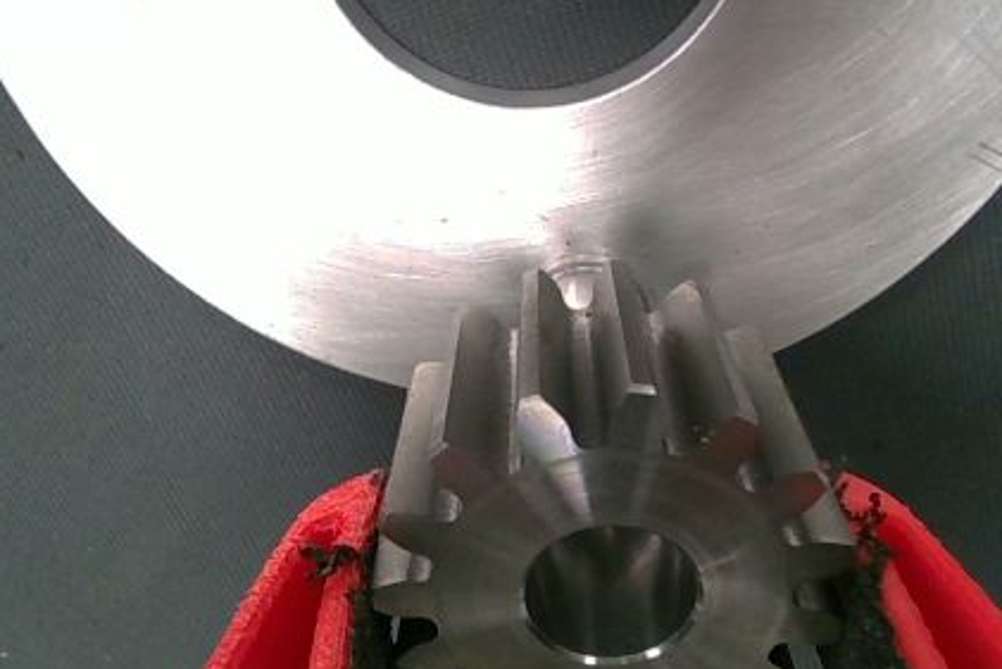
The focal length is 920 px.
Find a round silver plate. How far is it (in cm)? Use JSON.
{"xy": [912, 8], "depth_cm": 10.2}
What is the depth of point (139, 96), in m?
0.11
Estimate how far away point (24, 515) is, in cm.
15.0
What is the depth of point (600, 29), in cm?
11.0
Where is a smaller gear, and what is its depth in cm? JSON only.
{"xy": [610, 520], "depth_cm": 7.6}
